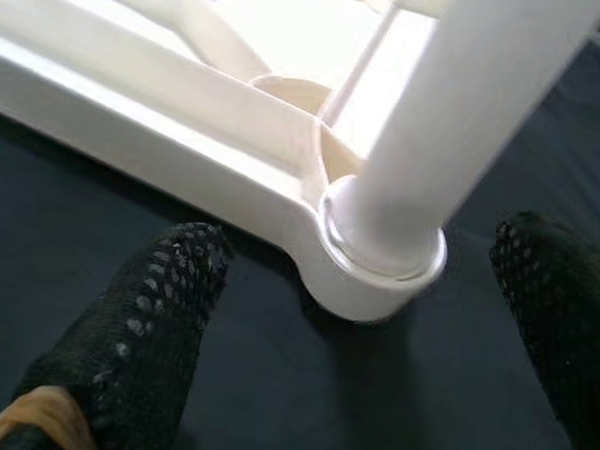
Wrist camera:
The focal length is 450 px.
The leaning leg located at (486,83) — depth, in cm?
10.3 centimetres.
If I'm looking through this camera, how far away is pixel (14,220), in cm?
16.6 centimetres.
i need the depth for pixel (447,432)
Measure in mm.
161 millimetres.
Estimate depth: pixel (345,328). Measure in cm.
17.5 centimetres.
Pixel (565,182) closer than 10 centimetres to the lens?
No.
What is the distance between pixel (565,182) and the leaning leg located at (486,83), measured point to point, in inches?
8.6 inches.
